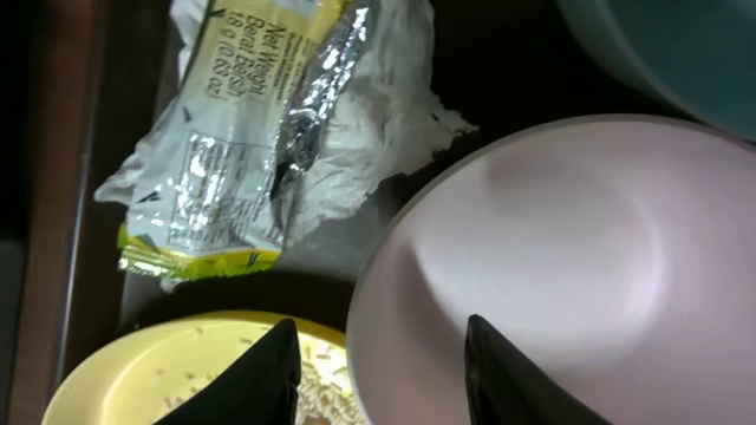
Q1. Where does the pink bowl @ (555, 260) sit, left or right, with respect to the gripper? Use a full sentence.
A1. In the photo, the pink bowl @ (555, 260) is found to the right of the gripper.

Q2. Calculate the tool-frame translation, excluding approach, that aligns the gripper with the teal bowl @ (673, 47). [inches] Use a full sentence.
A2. To center the teal bowl @ (673, 47) on the tool axis, the gripper moves 3.7 in right and 2.7 in up.

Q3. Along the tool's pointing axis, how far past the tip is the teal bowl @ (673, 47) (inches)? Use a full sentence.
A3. Projected onto the approach axis, the distance from the fingertips to the teal bowl @ (673, 47) comes to 2.3 in.

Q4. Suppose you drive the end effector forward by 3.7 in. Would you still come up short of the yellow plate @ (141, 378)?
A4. no

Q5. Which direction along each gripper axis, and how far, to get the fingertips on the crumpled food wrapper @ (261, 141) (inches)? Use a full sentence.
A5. In the end effector's own frame, reaching the crumpled food wrapper @ (261, 141) takes a move of 1.3 in left, 1.7 in up and 1.4 in forward.

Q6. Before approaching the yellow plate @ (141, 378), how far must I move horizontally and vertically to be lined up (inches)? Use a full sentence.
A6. Before approaching the yellow plate @ (141, 378), the arm must first move 4.0 in left and 2.5 in down.

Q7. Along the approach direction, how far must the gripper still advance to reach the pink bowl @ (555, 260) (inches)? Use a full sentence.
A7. The axial distance from the jaws to the pink bowl @ (555, 260) is 1.9 in.

